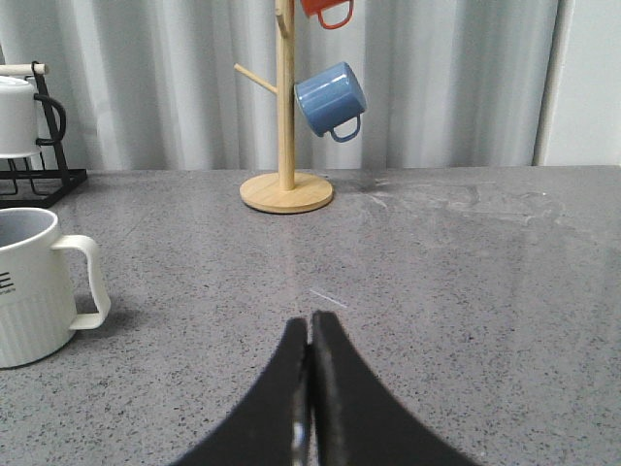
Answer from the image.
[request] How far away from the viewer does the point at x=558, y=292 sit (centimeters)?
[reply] 42.3
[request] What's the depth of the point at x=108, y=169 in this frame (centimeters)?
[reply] 79.7
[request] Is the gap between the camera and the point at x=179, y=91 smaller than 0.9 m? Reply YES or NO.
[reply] YES.
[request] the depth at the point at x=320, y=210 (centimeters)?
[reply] 60.7
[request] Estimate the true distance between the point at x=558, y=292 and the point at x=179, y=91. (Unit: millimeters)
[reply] 583
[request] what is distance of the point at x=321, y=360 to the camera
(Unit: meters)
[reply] 0.092
